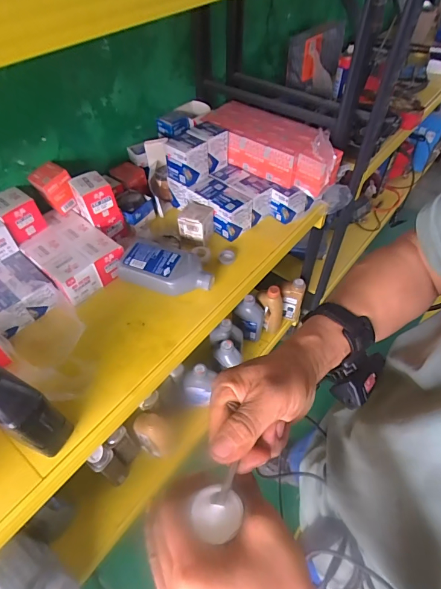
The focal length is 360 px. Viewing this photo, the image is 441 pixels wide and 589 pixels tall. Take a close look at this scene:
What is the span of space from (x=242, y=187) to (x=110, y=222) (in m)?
0.349

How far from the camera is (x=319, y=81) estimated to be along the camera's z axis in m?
1.353

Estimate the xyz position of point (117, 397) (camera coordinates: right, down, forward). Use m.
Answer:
(-0.195, 0.195, 0.688)

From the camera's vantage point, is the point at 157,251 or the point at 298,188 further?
the point at 298,188

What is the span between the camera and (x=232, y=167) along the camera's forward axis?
3.310ft

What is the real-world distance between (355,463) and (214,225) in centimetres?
69.2

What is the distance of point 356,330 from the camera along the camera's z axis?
1.153 feet

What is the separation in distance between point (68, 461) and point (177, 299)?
0.383 m

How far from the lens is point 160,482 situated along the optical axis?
112.4 centimetres

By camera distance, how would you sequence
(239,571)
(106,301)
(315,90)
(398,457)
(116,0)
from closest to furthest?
(239,571)
(116,0)
(398,457)
(106,301)
(315,90)

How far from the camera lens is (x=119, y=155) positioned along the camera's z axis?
104.8cm

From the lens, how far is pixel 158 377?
2.370 ft

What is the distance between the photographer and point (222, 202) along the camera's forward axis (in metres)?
0.896

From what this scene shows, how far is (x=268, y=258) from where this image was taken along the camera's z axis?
0.917 meters

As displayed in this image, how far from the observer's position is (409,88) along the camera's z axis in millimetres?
1368

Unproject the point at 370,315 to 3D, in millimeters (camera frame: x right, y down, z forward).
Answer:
(156, 21, 368)

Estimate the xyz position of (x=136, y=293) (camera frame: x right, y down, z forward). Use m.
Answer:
(-0.199, -0.002, 0.850)

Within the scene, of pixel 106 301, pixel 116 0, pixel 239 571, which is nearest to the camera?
pixel 239 571

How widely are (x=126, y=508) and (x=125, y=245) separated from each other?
0.762m

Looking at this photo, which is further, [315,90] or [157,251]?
[315,90]

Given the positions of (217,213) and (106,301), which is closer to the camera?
(106,301)

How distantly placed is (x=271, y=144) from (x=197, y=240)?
305 mm

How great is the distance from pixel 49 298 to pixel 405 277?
0.695 meters
